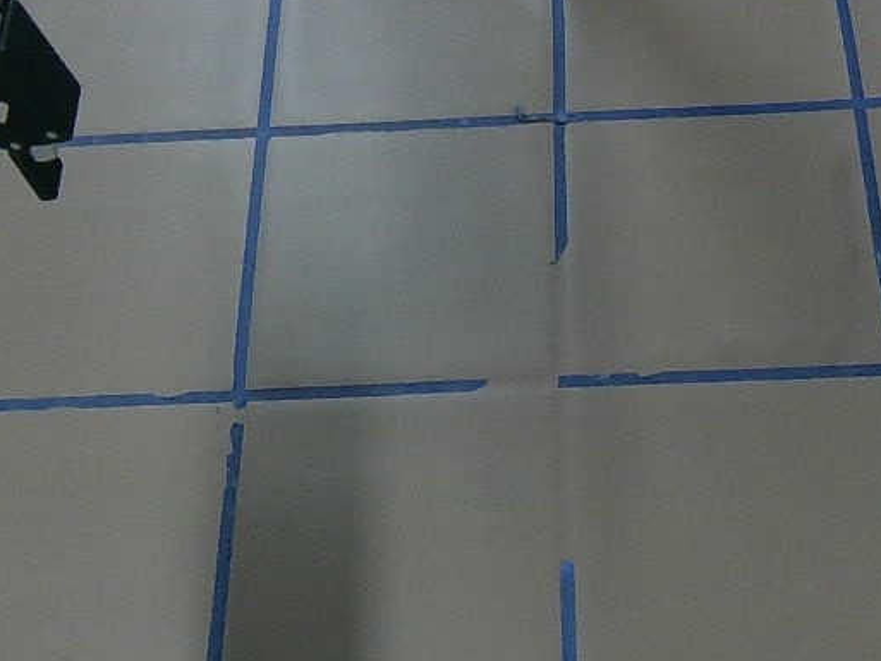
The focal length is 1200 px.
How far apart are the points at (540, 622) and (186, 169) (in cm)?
48.0
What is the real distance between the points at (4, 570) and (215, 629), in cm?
16.0
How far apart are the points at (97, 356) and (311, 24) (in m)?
0.347
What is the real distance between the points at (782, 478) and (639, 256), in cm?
20.6
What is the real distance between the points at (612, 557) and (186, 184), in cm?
46.8
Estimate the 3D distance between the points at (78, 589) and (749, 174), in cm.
59.0
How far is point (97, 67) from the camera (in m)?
1.035
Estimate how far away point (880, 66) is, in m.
0.987
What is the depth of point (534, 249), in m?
0.936
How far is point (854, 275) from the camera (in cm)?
90.7
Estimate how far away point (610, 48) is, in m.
1.005
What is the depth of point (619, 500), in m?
0.842
